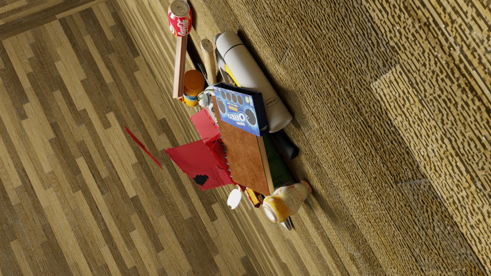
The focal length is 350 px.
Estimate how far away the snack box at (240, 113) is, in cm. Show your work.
Edges: (211, 85), (268, 132)
Actual span parallel to the image plane ≈ 14.5 cm
Span in pixels = sqrt((268 - 211)^2 + (132 - 85)^2) = 74 px
Distance from the camera = focal length * actual span / span in pixels = 350 * 14.5 / 74 = 68.6 cm
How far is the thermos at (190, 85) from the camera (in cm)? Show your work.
Edges: (196, 70), (188, 106)
Actual span parallel to the image plane ≈ 13.7 cm
Span in pixels = sqrt((196 - 188)^2 + (106 - 70)^2) = 37 px
Distance from the camera = focal length * actual span / span in pixels = 350 * 13.7 / 37 = 129.6 cm
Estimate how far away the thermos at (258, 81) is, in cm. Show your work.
Edges: (219, 34), (283, 127)
Actual span parallel to the image plane ≈ 22.5 cm
Span in pixels = sqrt((283 - 219)^2 + (127 - 34)^2) = 113 px
Distance from the camera = focal length * actual span / span in pixels = 350 * 22.5 / 113 = 69.7 cm
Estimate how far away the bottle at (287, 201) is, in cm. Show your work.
Edges: (266, 215), (309, 184)
Actual span parallel to the image plane ≈ 11.3 cm
Span in pixels = sqrt((309 - 266)^2 + (215 - 184)^2) = 53 px
Distance from the camera = focal length * actual span / span in pixels = 350 * 11.3 / 53 = 74.6 cm
